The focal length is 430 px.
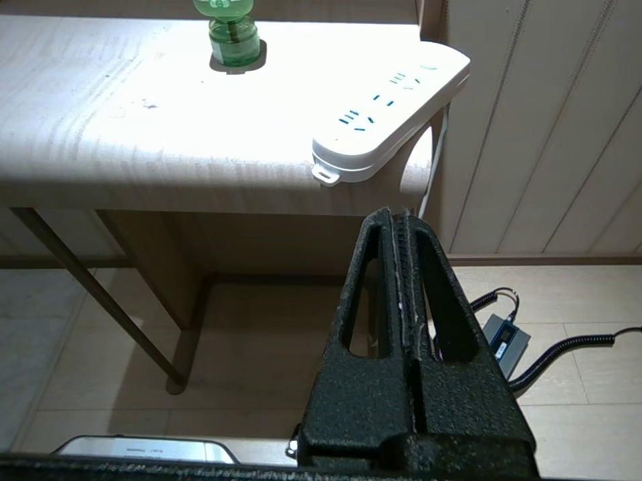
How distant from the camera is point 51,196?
392 millimetres

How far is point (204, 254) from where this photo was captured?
106.0cm

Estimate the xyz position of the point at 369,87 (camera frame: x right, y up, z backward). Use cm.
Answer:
(3.7, 11.5, -32.5)

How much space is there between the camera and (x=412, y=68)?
0.339m

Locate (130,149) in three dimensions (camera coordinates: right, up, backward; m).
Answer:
(-0.153, 0.073, -0.363)

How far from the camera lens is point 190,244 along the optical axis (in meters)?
1.021

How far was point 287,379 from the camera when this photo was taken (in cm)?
97.0

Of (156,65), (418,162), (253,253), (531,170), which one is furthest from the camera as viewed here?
(253,253)

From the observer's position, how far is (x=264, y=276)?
112.3 cm

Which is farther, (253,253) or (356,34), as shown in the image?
(253,253)

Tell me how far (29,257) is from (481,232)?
1149 mm

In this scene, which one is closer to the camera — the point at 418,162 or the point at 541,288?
the point at 418,162

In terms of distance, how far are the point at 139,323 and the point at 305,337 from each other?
0.404 metres

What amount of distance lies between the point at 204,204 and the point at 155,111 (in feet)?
0.289

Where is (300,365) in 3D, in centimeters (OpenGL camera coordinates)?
(-4.3, -28.3, -98.6)

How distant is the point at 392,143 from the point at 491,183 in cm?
68.6

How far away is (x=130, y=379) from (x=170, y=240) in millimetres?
330

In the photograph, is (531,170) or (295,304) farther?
(295,304)

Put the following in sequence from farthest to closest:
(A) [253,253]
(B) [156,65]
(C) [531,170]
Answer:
1. (A) [253,253]
2. (C) [531,170]
3. (B) [156,65]

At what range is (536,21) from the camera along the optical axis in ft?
2.074

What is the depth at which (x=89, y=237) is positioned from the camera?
3.595 ft

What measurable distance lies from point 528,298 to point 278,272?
641 mm

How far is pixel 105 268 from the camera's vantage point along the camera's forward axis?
1.174 metres
